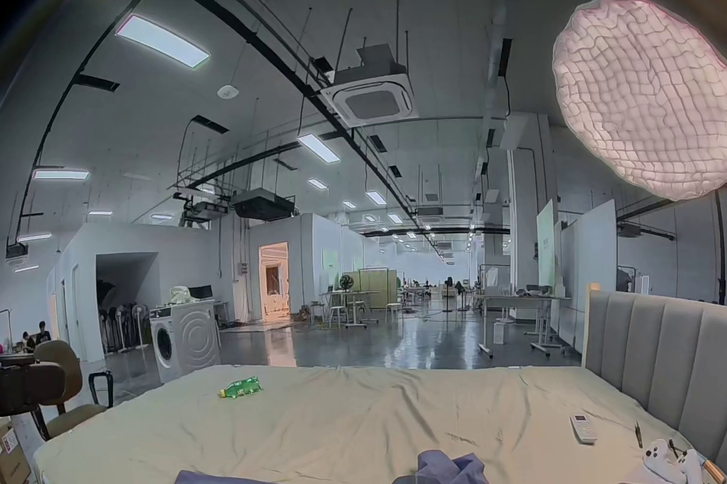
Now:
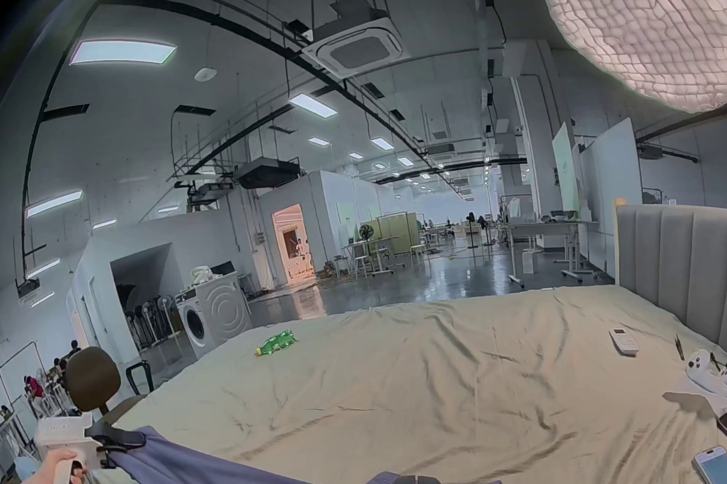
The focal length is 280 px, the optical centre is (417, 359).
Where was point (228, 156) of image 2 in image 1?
[230, 179]
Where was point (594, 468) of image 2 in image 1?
out of view
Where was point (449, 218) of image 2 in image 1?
[428, 279]
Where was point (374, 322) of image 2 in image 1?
[341, 384]
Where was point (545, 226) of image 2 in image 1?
[519, 300]
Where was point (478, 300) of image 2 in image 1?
[445, 373]
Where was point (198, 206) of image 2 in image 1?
[191, 222]
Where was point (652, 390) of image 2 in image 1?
[607, 479]
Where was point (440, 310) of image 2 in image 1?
[406, 380]
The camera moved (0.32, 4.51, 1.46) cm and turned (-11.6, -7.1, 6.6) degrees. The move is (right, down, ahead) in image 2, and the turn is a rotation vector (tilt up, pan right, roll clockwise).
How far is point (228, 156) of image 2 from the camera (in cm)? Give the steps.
Same point in image 1: (230, 179)
Lens distortion: too large to triangulate
Estimated depth ≈ 490.3 cm
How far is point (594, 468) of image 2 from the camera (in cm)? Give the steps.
Same point in image 1: out of view, so can't triangulate
Estimated depth ≈ 31.4 cm
